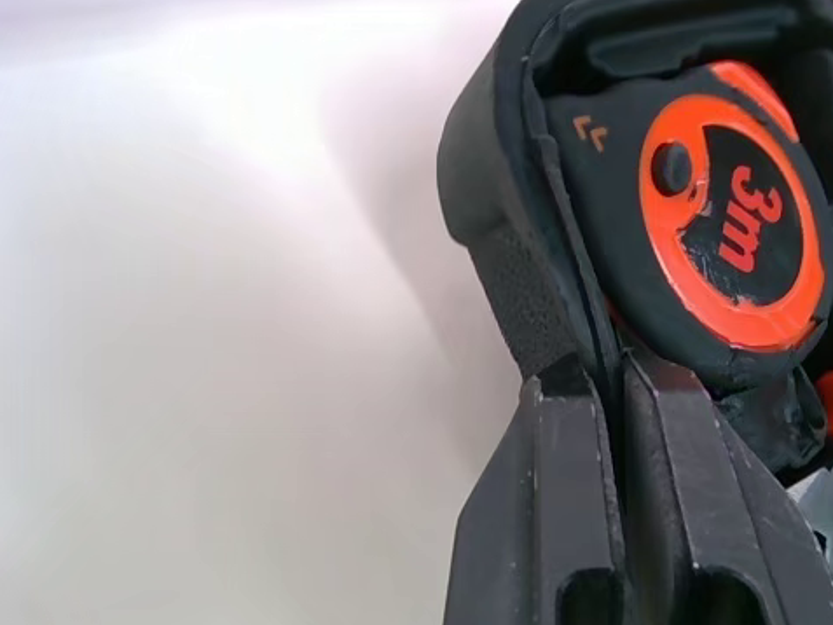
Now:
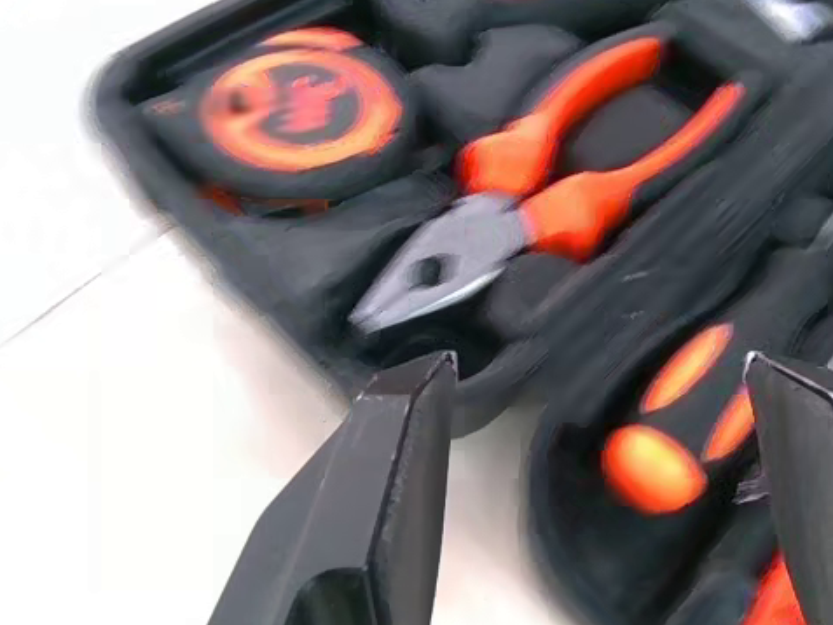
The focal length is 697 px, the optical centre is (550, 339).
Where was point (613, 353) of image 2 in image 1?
hidden
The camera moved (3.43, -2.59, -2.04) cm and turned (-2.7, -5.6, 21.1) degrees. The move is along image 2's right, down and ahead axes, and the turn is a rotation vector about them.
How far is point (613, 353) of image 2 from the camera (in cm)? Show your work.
Match in image 1: hidden, so can't triangulate
Depth by eye ≈ 16.0 cm
